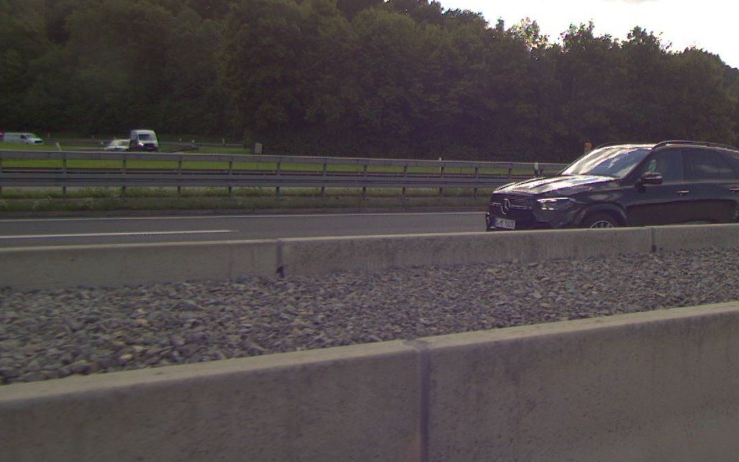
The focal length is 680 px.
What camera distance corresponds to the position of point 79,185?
1942 centimetres

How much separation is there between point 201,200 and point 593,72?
44.2m

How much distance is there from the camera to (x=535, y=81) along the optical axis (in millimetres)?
54609

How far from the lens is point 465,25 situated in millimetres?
58528

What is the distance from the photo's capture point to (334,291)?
13.7ft

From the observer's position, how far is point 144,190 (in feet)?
64.0

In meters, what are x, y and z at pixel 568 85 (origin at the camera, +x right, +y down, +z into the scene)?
(18.73, -13.16, 61.75)

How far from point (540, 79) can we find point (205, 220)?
147 feet

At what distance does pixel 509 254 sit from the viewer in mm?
5581

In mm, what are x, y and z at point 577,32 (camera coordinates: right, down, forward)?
(17627, -16235, 55177)

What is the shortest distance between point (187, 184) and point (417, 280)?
1671 cm

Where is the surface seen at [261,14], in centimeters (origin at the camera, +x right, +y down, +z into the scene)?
(-834, -1619, 5351)

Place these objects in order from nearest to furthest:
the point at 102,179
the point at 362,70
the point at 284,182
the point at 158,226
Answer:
the point at 158,226, the point at 102,179, the point at 284,182, the point at 362,70

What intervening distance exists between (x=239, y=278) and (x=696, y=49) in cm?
6236

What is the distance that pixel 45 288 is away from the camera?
13.7 ft

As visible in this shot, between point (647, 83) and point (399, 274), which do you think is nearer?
point (399, 274)

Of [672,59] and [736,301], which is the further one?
[672,59]

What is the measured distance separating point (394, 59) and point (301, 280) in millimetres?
52524

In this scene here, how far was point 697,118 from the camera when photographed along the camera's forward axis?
54.8 m

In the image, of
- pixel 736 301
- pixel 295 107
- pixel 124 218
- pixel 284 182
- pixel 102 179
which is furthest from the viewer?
pixel 295 107

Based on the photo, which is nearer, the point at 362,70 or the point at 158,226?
the point at 158,226

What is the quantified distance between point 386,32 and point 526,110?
12.9 metres

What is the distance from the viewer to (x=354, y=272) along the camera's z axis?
474 cm
